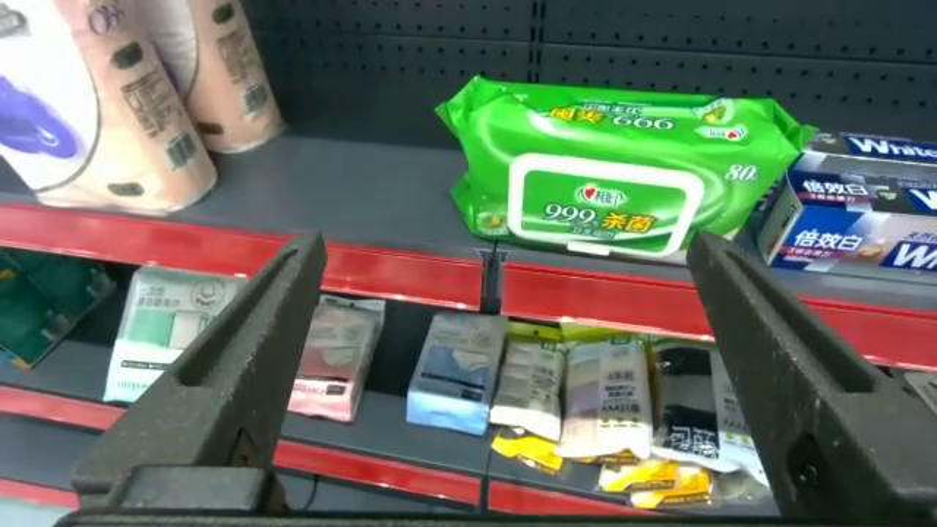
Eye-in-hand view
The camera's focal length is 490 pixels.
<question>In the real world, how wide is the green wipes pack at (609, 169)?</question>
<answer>about 4.1 inches</answer>
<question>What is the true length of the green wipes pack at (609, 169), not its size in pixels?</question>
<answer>about 6.9 inches</answer>
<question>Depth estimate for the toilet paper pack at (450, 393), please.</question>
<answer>about 26.7 inches</answer>
